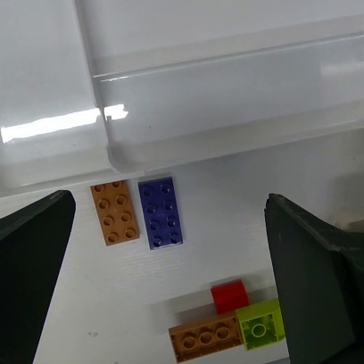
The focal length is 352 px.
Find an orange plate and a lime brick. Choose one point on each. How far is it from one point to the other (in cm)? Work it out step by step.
Orange plate: at (115, 212), depth ≈ 31.6 cm
Lime brick: at (262, 324), depth ≈ 31.5 cm
Gap across the image ≈ 16.7 cm
Depth gap = 31.6 − 31.5 = 0.1 cm
Straight-line distance = √(gap across the image² + depth gap²) = √(16.7² + 0.1²) = 16.7 cm
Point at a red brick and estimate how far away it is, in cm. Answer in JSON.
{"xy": [230, 295], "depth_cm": 33.3}
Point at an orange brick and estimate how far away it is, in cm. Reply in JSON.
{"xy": [204, 338], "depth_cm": 32.6}
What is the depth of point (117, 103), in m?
0.30
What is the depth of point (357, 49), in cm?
32.1
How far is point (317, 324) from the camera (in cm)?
9.1
